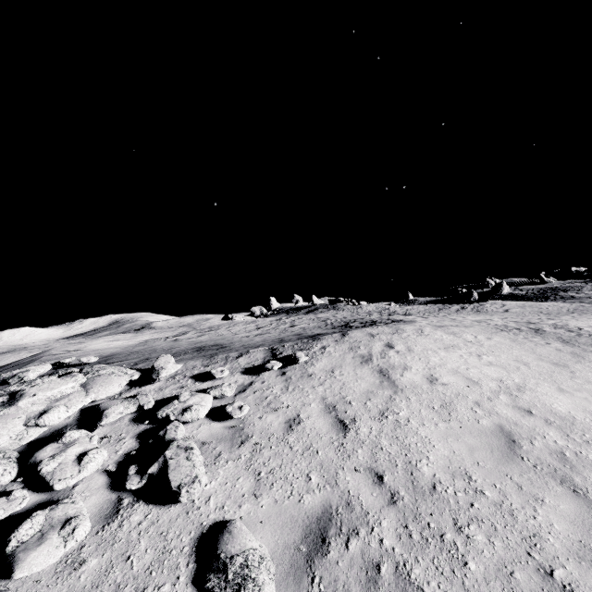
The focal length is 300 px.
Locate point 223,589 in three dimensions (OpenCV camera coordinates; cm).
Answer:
(-82, 330, 333)

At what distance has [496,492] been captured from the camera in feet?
14.7

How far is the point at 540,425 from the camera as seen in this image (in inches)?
237

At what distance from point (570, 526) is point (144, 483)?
6.16 m

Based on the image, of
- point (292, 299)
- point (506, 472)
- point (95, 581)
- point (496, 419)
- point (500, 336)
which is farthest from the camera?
point (292, 299)

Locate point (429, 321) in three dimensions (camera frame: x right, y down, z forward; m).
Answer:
(8.49, 1.62, 18.80)

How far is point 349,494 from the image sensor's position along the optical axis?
456cm

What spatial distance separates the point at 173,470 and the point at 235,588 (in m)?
2.01

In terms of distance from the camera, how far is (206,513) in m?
4.35

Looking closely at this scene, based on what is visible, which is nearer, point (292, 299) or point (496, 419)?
point (496, 419)

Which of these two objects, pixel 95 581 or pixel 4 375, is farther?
pixel 4 375

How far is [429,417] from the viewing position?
250 inches

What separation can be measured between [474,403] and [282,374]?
192 inches

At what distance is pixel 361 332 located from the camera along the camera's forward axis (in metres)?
12.0

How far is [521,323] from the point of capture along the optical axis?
63.8ft

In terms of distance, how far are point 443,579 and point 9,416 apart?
8.27 m

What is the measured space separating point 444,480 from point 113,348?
19746 millimetres

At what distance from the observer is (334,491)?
4.62 metres

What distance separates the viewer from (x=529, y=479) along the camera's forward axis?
4703 mm

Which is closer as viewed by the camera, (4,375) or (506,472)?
(506,472)

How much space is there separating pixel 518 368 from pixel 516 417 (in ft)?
11.8

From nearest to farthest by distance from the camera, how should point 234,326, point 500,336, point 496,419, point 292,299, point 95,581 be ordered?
point 95,581
point 496,419
point 500,336
point 234,326
point 292,299

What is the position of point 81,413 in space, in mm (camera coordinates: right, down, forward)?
(-5019, 2764, 6938)
